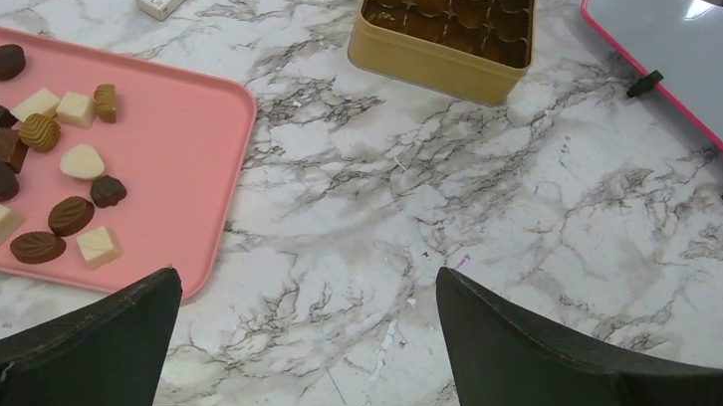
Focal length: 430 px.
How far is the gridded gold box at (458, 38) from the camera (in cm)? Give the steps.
Physical size: about 18.5 cm
Edge pixels: (352, 34), (531, 42)
Size in the image = sqrt((531 - 352)^2 + (42 - 34)^2) = 179 px
Distance from the camera = focal length * physical size / size in the image = 430 * 18.5 / 179 = 44.4 cm
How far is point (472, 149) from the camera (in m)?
0.45
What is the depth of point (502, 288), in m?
0.39
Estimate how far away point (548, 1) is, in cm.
55.2
